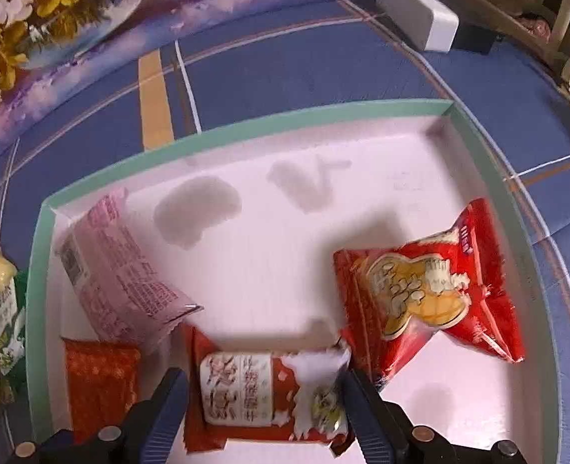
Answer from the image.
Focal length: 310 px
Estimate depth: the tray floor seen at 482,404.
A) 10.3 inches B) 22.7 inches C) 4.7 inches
C
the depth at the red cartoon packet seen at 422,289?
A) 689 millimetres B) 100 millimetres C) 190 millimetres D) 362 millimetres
B
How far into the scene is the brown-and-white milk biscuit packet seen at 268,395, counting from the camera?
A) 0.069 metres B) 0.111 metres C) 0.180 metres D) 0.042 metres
B
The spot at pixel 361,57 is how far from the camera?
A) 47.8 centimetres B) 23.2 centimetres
B
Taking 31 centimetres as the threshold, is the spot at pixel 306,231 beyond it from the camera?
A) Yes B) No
B
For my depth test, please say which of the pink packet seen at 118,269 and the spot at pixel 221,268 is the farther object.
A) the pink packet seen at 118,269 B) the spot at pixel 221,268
B
